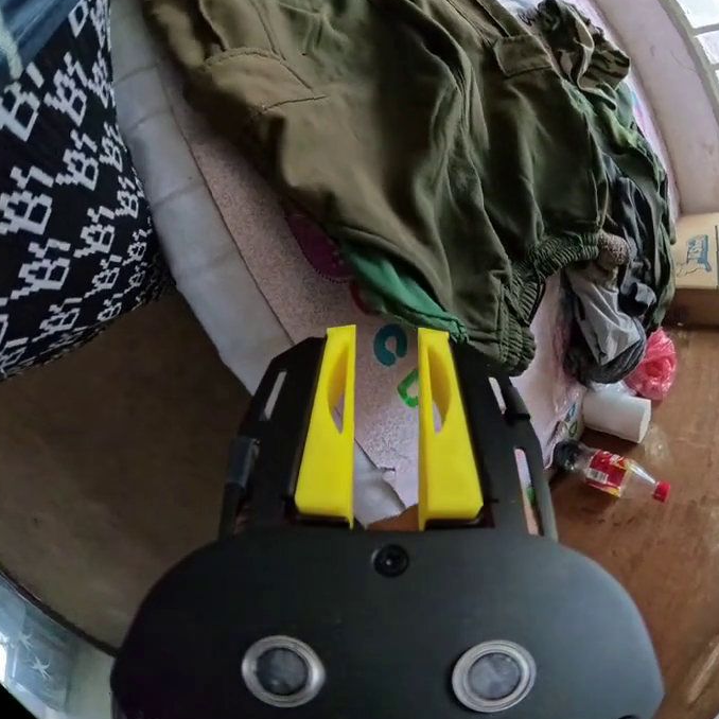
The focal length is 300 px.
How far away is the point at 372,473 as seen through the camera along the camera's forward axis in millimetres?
408

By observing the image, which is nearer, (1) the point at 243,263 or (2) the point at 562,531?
(1) the point at 243,263

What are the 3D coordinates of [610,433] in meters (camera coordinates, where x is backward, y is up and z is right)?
(-0.648, -0.230, 0.704)

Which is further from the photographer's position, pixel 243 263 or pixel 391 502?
pixel 391 502

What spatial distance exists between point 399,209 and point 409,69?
22.2cm

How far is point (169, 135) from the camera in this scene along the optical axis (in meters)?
0.231

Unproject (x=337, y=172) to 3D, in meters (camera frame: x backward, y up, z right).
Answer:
(-0.275, 0.196, -0.026)

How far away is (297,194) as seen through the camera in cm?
24.6

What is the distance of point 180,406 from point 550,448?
121.4 centimetres

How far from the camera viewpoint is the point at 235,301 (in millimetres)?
311

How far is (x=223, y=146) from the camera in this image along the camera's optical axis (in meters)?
0.254

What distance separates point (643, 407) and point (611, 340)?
0.266 metres

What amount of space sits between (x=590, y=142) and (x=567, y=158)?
0.197 ft

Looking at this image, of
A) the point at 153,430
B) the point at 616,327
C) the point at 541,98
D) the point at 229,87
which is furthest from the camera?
the point at 153,430

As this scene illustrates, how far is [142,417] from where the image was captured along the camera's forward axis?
0.964 metres

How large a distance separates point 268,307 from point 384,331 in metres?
0.148

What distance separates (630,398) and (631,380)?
13.7cm

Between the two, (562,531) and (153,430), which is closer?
(562,531)

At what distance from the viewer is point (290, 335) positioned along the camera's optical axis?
1.083 feet

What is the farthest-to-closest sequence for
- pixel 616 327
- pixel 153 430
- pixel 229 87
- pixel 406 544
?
pixel 153 430
pixel 616 327
pixel 229 87
pixel 406 544

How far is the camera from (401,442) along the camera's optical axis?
422mm

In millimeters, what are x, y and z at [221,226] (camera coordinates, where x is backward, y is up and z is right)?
(-279, 138, -150)

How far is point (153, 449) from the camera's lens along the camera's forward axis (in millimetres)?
995
